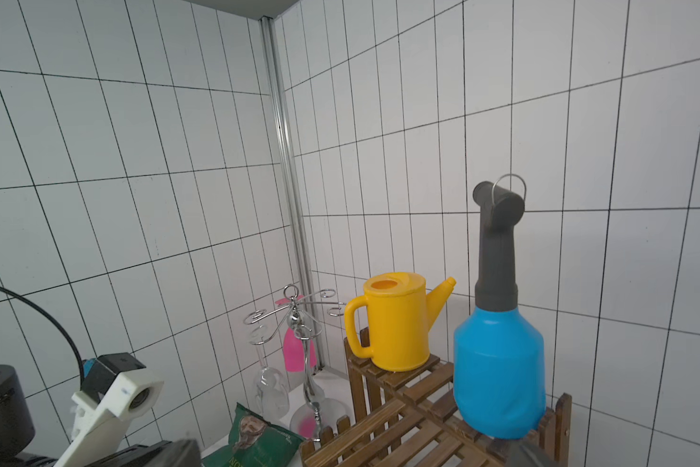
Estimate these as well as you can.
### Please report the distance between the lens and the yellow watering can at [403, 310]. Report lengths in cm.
I'd estimate 45.7 centimetres.

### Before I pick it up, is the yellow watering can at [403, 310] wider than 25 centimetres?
No

